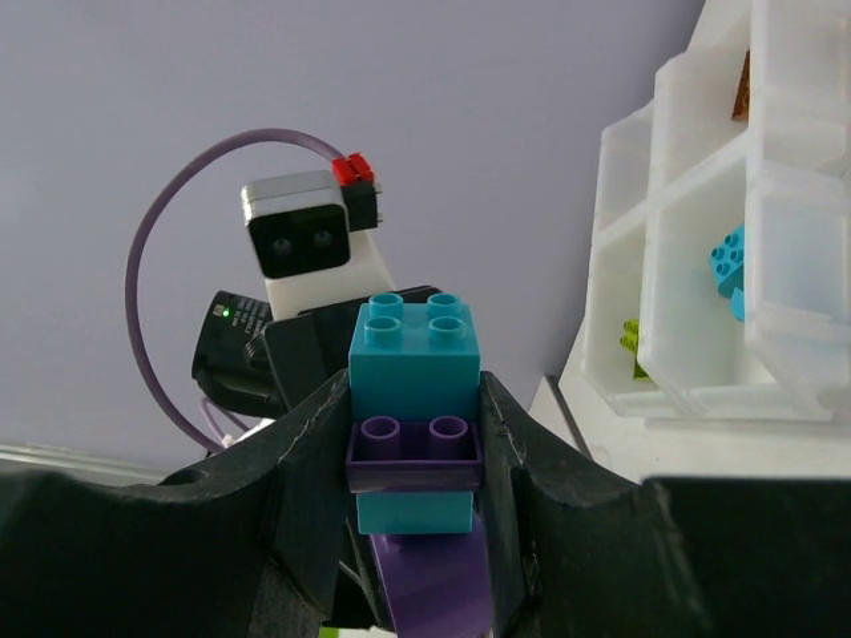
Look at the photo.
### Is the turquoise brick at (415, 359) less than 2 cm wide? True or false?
false

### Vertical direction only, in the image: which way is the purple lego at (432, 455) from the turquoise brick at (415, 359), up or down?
down

